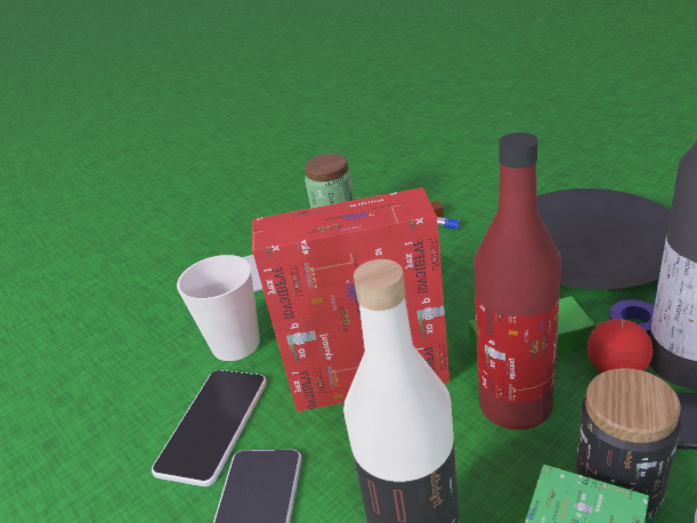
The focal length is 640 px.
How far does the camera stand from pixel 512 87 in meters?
1.40

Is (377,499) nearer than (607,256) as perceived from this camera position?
Yes

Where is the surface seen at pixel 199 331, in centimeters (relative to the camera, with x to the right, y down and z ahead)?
(-20.0, 9.4, 84.9)

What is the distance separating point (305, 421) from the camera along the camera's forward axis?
69.3 cm

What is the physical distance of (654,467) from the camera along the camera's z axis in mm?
499

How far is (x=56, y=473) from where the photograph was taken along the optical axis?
68.4 cm

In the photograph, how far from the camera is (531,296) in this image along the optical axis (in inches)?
21.48

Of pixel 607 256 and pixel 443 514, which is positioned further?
pixel 607 256

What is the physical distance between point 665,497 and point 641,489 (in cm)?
6.8

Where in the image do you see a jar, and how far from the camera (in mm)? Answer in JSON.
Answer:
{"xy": [630, 433], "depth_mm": 483}

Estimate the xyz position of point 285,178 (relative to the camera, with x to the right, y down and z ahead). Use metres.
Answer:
(-0.118, -0.154, 1.188)

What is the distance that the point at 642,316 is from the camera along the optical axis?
742mm

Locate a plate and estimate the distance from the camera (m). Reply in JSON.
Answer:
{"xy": [605, 236], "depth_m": 0.886}

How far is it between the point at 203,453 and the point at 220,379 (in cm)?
10.8

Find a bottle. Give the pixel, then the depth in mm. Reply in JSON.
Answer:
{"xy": [399, 420], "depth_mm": 414}

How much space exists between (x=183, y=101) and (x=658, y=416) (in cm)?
143.1

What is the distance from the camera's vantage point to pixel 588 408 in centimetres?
51.4

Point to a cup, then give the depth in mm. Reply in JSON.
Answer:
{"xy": [225, 312], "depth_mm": 737}

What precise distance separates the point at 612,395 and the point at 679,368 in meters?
0.19

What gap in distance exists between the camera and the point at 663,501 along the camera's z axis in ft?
1.80
